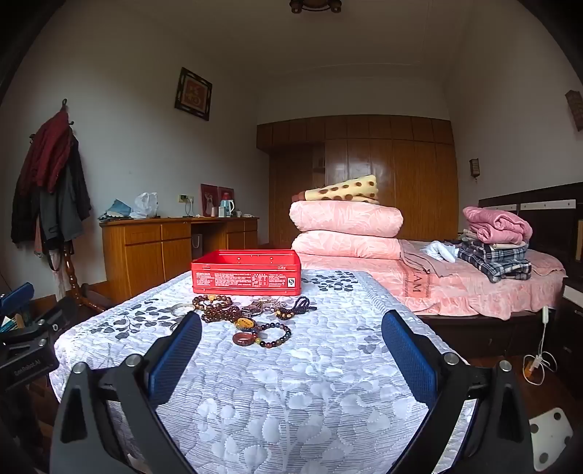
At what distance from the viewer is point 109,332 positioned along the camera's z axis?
23.8 cm

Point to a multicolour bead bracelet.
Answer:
(275, 335)

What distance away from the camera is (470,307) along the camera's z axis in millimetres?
780

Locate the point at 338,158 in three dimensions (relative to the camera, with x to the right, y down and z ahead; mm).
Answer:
(804, -1535, 3566)

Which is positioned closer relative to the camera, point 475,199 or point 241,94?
point 475,199

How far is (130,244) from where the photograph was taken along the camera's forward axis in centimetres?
139.6

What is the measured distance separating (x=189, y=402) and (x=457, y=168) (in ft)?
13.775

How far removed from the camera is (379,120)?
3.223 metres

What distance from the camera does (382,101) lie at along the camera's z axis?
3135mm

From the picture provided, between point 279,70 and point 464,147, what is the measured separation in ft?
11.210

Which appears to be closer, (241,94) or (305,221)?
(305,221)

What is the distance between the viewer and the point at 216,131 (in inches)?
113.79

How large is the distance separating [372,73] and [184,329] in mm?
4607

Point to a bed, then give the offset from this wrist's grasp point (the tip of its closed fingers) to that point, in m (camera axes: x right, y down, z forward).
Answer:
(474,284), offset (0.861, 0.135, 0.659)

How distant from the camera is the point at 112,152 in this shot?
1.446 m

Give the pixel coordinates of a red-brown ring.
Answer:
(245, 338)

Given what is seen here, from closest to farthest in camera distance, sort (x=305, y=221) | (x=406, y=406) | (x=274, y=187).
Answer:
(x=406, y=406), (x=305, y=221), (x=274, y=187)

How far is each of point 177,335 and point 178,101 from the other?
3052 millimetres

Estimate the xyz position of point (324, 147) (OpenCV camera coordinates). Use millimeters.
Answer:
(586, -1791, 3650)

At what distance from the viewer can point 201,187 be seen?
9.017 ft
